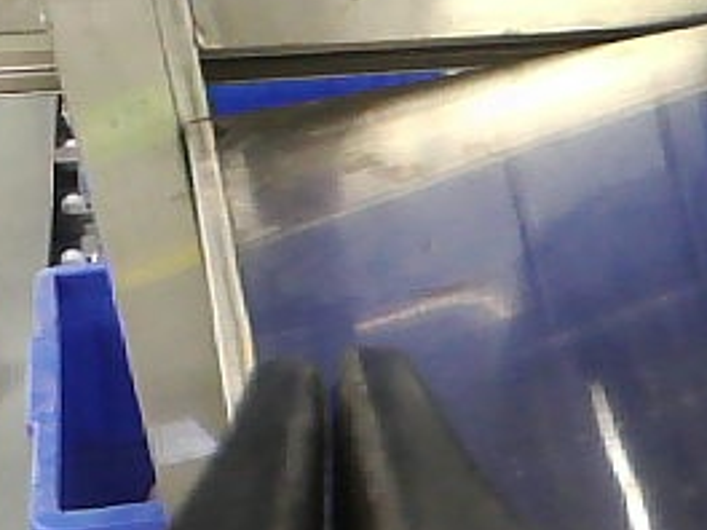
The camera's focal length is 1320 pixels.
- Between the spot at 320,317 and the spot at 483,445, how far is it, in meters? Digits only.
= 0.098
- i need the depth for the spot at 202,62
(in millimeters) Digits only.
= 651
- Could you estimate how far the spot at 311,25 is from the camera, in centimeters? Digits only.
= 63.5
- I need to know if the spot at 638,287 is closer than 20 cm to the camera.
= no
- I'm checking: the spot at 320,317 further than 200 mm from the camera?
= yes
